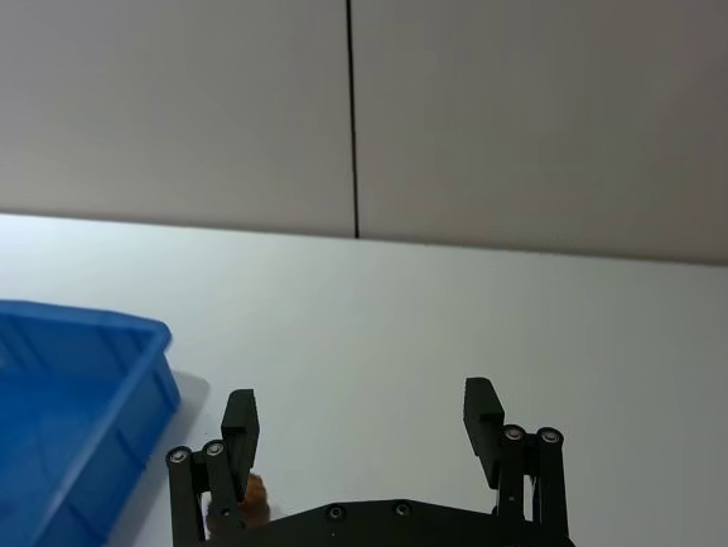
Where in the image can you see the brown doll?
(250,495)

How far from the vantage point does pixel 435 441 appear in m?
0.345

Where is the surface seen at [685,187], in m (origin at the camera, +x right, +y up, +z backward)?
(0.280, 0.075, -0.440)

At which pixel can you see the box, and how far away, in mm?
[135, 336], 337 mm

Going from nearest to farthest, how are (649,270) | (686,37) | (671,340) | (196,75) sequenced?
(686,37), (671,340), (196,75), (649,270)

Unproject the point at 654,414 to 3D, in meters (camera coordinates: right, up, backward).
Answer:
(0.207, -0.101, -0.359)

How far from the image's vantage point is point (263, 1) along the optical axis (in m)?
0.396

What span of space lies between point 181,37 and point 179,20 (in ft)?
0.043

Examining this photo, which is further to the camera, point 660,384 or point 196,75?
point 196,75

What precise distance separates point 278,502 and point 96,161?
40.2 cm

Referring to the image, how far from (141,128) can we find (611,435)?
1.596 ft

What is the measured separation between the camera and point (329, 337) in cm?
41.9

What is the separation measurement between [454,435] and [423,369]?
0.196 ft

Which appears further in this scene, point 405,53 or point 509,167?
point 509,167

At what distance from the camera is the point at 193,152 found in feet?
1.611

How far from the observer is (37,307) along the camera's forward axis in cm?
34.8

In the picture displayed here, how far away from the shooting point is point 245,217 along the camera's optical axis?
1.751 ft

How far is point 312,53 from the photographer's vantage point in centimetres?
41.6

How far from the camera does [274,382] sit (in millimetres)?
384
